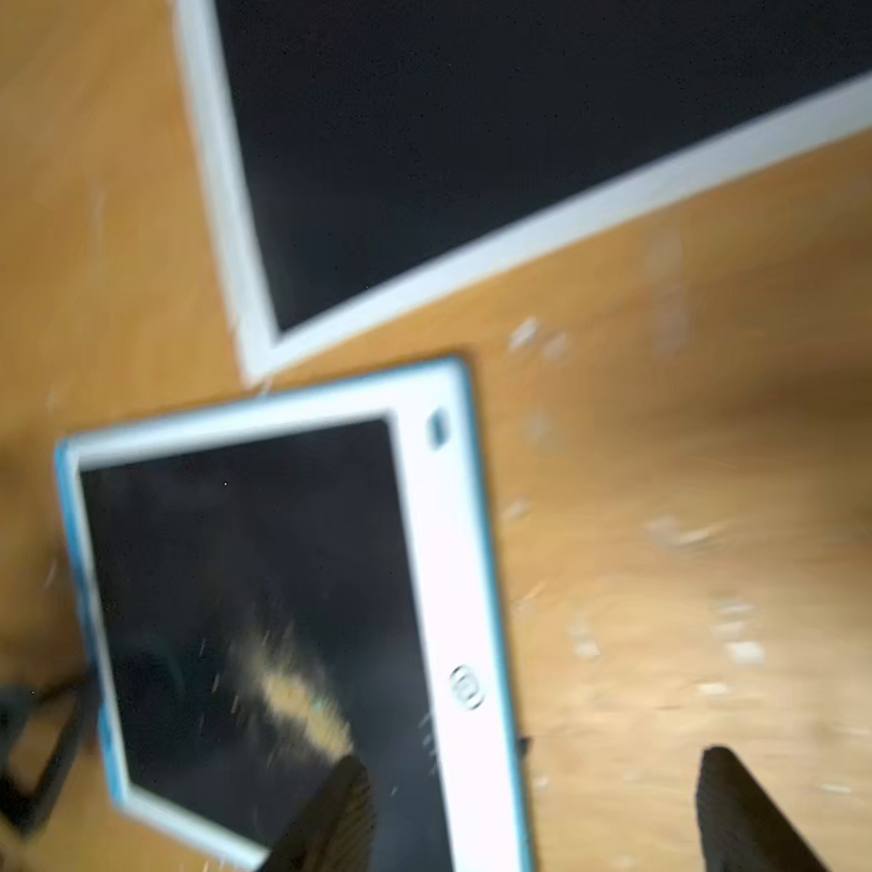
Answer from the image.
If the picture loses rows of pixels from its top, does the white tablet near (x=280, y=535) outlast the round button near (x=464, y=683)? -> No.
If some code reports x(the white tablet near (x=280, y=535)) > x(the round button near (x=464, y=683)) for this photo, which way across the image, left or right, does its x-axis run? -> Left.
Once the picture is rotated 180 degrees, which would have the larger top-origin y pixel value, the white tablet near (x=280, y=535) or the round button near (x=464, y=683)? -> The white tablet.
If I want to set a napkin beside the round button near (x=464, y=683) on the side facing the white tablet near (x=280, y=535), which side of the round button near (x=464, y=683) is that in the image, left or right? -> Left.
